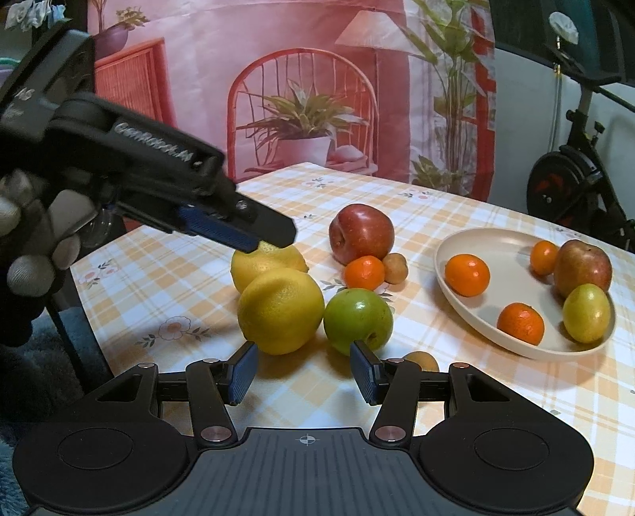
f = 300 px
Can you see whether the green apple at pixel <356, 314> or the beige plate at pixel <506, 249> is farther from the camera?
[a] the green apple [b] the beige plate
b

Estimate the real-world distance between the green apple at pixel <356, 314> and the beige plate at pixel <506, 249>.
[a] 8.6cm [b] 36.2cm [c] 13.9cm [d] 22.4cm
d

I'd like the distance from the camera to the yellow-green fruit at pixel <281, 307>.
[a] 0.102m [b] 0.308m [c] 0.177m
c

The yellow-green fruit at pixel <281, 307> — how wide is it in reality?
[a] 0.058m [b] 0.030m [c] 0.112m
a

